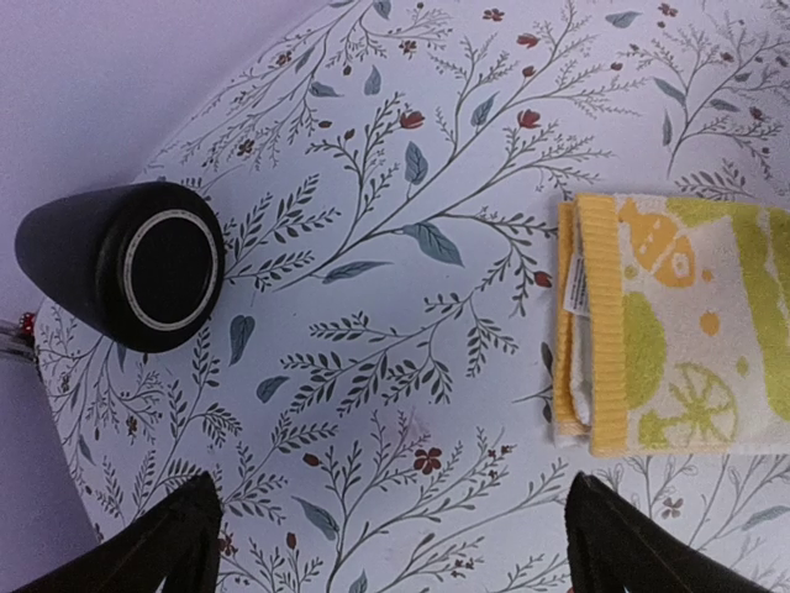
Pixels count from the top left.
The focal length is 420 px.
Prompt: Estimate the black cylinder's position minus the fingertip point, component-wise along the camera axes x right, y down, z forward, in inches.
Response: [-5.2, -2.7, 3.5]

